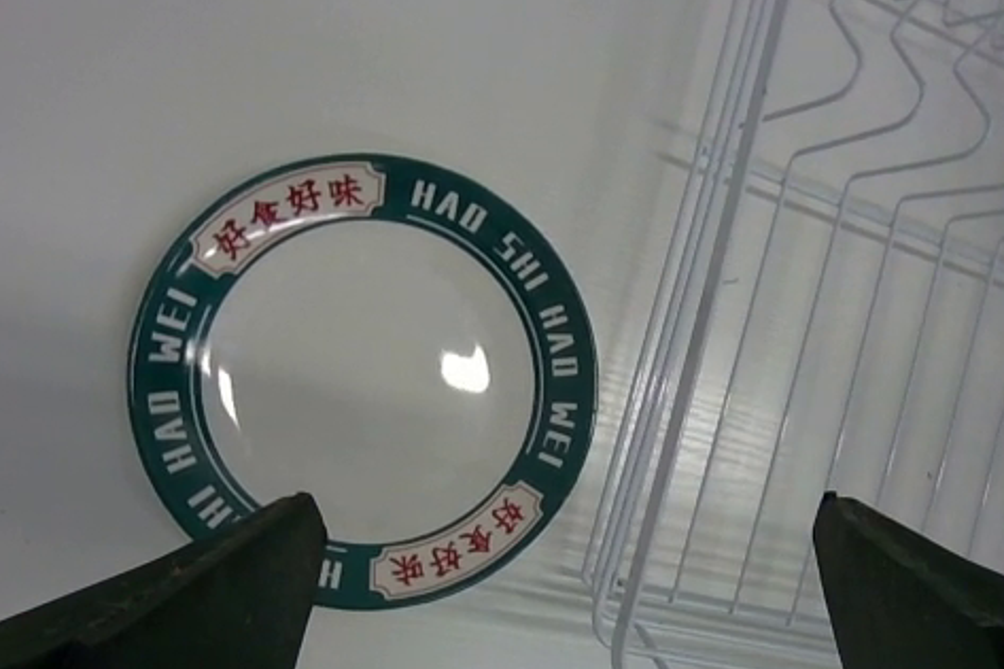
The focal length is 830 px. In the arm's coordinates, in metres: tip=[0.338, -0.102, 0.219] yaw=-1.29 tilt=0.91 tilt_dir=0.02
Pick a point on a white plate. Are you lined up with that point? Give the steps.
White plate: pixel (361, 334)
Going straight down, the gripper lands at: (421, 453)
Gap right in the picture ≈ -0.024 m
Gap up in the picture ≈ 0.048 m
Picture right, in the arm's axes = (cos(yaw), sin(yaw)) = (cos(-1.29), sin(-1.29)) = (0.277, -0.961)
Picture up, in the arm's axes = (-sin(yaw), cos(yaw)) = (0.961, 0.277)
Move = gap right · picture right + gap up · picture up = -0.024 · (0.277, -0.961) + 0.048 · (0.961, 0.277) = (0.039, 0.036) m
New position = tip + move = (0.338, -0.102) + (0.039, 0.036) = (0.377, -0.066) m
Length of the move = √(0.039² + 0.036²) = 0.053 m
Lined up (within 0.02 m)? 0.053 ≥ 0.02, so no
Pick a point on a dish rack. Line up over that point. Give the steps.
Dish rack: pixel (964, 296)
Going straight down, the gripper lands at: (421, 453)
Gap right in the picture ≈ 0.277 m
Gap up in the picture ≈ 0.075 m
Picture right, in the arm's axes = (cos(yaw), sin(yaw)) = (cos(-1.29), sin(-1.29)) = (0.277, -0.961)
Picture up, in the arm's axes = (-sin(yaw), cos(yaw)) = (0.961, 0.277)
Move = gap right · picture right + gap up · picture up = 0.277 · (0.277, -0.961) + 0.075 · (0.961, 0.277) = (0.149, -0.245) m
New position = tip + move = (0.338, -0.102) + (0.149, -0.245) = (0.487, -0.347) m
Length of the move = √(0.149² + (-0.245)²) = 0.287 m
Lined up before moving (within 0.02 m)? 0.287 ≥ 0.02, so no
